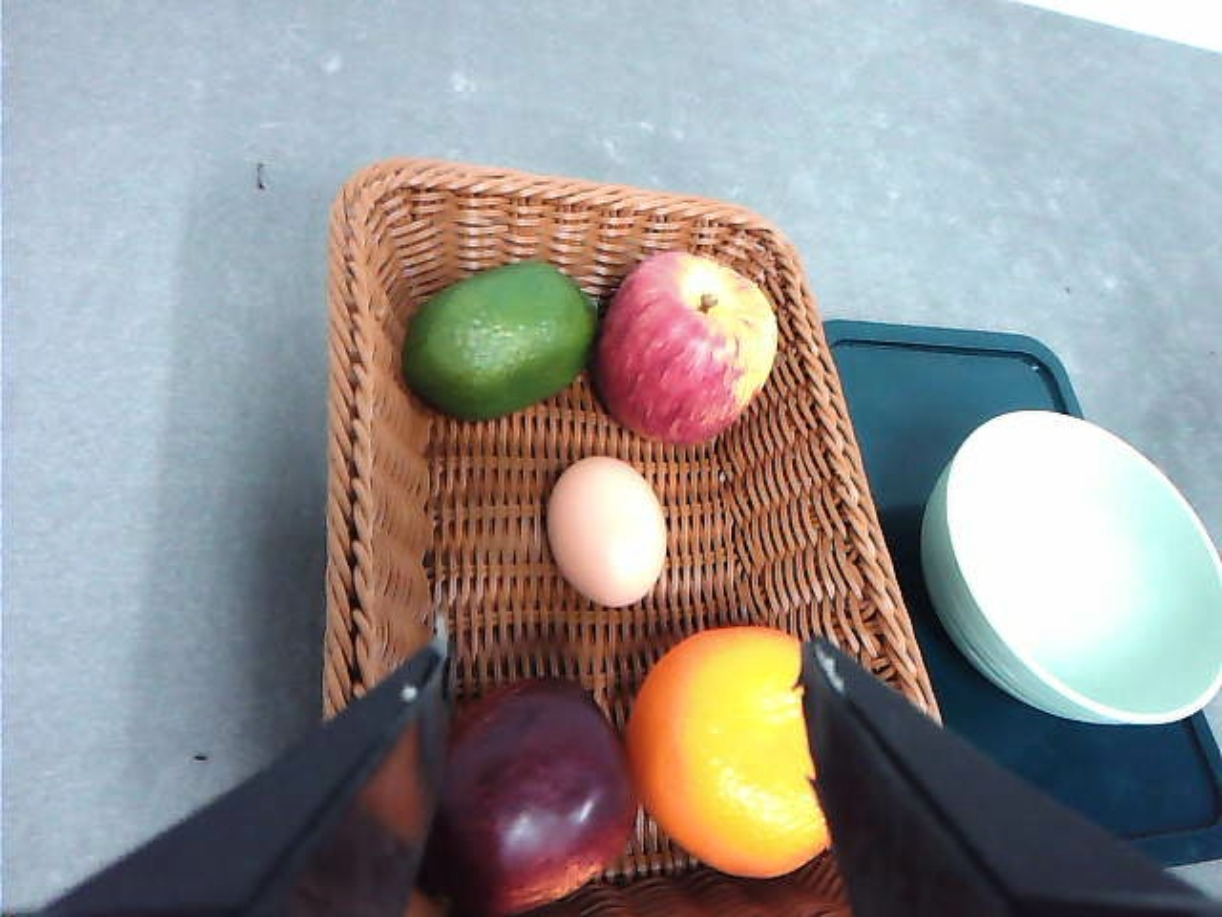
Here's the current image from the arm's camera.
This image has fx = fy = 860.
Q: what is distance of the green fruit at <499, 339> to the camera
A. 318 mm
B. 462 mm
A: A
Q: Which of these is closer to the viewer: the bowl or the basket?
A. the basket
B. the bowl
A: A
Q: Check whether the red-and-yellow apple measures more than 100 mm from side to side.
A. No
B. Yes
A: A
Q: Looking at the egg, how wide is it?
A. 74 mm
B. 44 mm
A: B
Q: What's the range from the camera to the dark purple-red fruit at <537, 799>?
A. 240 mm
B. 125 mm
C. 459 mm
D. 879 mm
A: A
